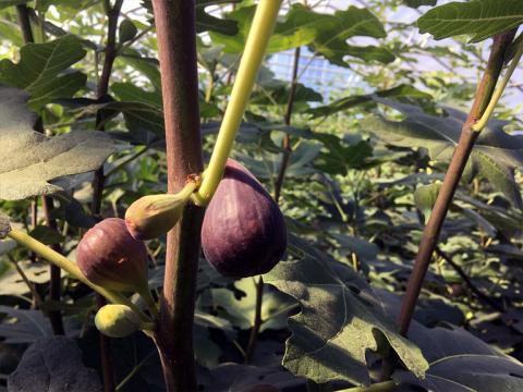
the large green leaf seen at (x=335, y=319) to the fig tree branch seen at (x=452, y=176) straight line (centimetres): 15.6
the fig seen at (x=242, y=225) or the fig tree branch seen at (x=452, y=176) in front: fig
the large green leaf seen at (x=335, y=319) depth from viewpoint (centimetres): 57.8
camera proximity the point at (x=177, y=252) vs the point at (x=7, y=137): point at (x=177, y=252)
the fig stem seen at (x=71, y=269) distance to camera (centimetres): 48.9
estimated depth of the point at (x=307, y=334) (centimetres): 54.5
direct distance the fig stem seen at (x=71, y=269)–the fig seen at (x=242, y=225) (centimetres): 12.3
the point at (x=209, y=220) camera range (centimetres): 44.4
